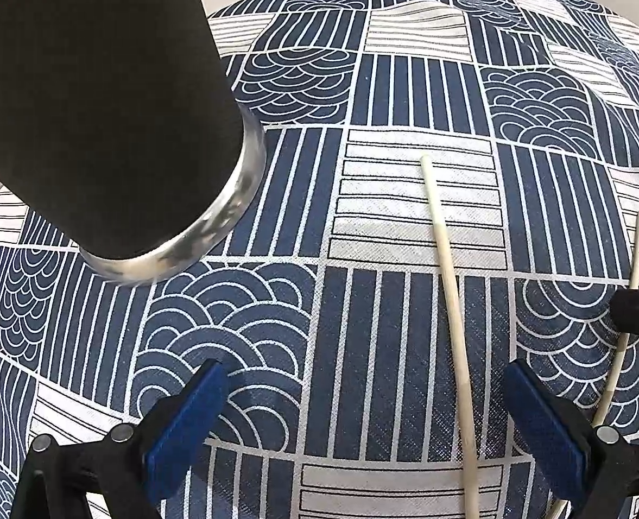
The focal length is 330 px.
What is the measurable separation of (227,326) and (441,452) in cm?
8.9

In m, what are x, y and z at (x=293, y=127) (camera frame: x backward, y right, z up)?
(-0.157, -0.014, 0.065)

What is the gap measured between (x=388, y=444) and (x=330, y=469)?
2.2 centimetres

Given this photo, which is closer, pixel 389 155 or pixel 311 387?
pixel 311 387

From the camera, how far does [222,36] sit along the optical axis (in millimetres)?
211

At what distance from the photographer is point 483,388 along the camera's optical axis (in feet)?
0.327

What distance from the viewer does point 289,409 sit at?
10.6cm

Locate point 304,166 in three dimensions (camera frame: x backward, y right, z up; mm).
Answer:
(-146, -7, 41)

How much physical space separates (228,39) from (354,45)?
9.8 cm

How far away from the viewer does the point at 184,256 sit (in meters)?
0.132

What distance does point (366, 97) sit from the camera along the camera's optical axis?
161 millimetres

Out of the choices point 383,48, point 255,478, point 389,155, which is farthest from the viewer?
point 383,48

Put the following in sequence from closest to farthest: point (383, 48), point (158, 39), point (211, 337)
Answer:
point (158, 39) → point (211, 337) → point (383, 48)

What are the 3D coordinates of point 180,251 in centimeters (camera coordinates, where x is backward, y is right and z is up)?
(-13.1, -5.8, 0.4)

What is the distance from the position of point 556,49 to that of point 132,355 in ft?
1.127

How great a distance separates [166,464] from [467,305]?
0.363 feet

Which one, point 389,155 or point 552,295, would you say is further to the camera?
point 389,155

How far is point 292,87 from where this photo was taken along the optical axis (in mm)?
171

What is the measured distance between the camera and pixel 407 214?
13.0cm

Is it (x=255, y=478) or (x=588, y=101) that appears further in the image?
(x=588, y=101)

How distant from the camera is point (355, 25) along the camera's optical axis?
196mm

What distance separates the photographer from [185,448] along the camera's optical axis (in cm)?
7.7
